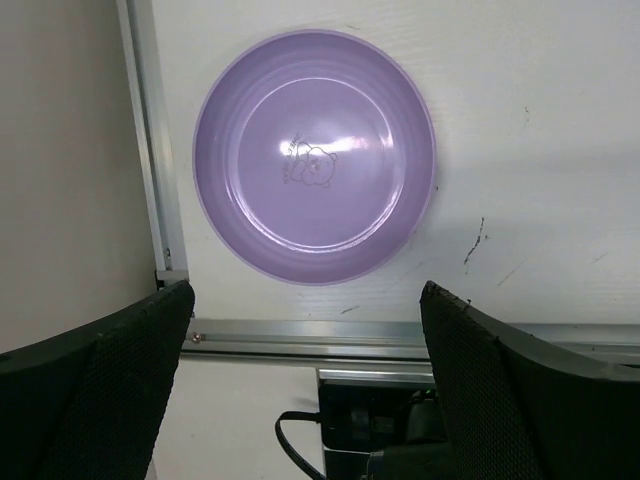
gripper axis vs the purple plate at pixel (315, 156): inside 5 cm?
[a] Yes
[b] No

b

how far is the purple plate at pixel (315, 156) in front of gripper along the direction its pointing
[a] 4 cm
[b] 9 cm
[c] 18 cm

c

